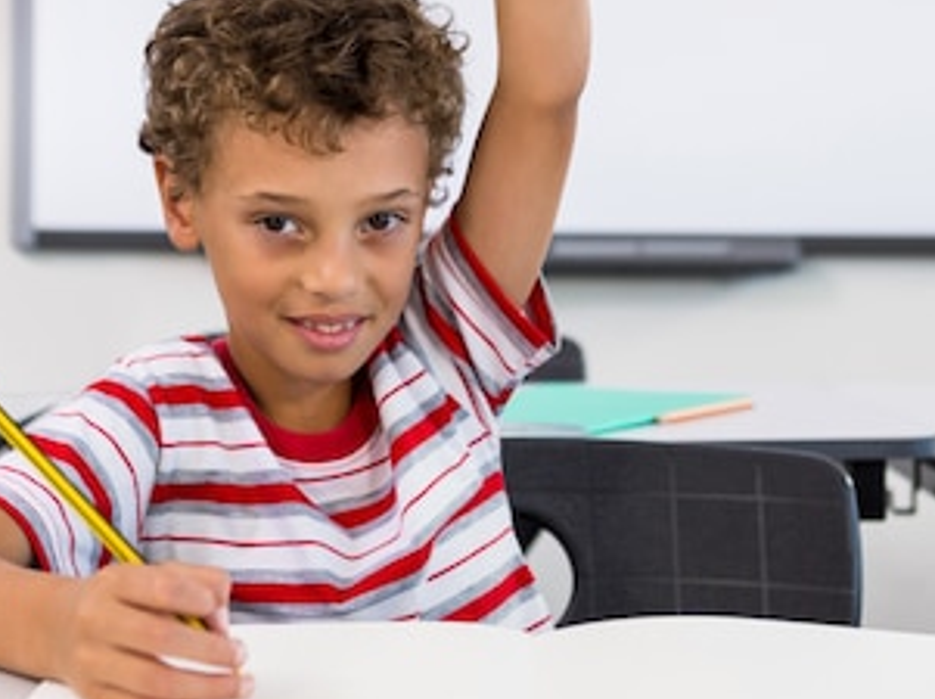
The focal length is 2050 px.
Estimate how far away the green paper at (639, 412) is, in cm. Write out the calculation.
Opposite edges: (513, 392), (751, 406)
Actual span ≈ 26.1 cm
Span in the image = √((751 − 513)² + (406 − 392)²) = 238 px
Distance = focal length × actual span / span in the image = 2050 × 26.1 / 238 = 224.8 cm
